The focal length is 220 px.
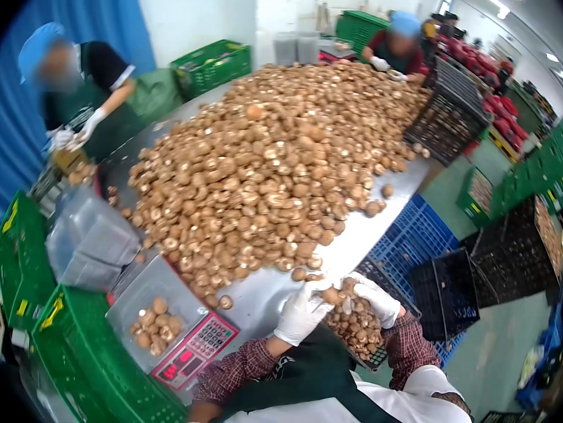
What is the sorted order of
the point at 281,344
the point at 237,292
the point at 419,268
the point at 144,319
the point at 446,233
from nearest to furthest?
the point at 281,344
the point at 144,319
the point at 237,292
the point at 419,268
the point at 446,233

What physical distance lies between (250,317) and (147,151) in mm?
719

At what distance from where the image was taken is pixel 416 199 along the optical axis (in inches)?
58.15

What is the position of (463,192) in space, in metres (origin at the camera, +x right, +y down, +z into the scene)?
(1.956, -0.184, 1.727)

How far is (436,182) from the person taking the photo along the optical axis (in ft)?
5.935

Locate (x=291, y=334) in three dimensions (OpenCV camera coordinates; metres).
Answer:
(0.015, 0.220, 0.344)

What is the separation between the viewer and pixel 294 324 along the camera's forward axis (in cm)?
34.8

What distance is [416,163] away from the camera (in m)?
0.852

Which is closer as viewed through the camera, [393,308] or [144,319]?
[393,308]

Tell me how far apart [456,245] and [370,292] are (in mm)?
1637

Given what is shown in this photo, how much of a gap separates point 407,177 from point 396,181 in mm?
73

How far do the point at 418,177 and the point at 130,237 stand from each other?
1.094 metres

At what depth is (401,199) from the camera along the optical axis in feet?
2.423

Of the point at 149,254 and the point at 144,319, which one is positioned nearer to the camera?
the point at 144,319

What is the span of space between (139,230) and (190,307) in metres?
0.350

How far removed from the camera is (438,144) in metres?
0.791

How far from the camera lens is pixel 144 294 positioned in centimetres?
45.5

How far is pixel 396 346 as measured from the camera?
1.091 feet

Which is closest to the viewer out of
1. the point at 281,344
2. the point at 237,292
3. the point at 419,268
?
the point at 281,344

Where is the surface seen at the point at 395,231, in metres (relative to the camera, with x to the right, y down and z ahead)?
(0.798, 0.147, 1.376)

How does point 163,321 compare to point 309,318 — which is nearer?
point 309,318

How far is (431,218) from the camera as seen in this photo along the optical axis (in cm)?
143.8

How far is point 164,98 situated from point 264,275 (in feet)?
4.689
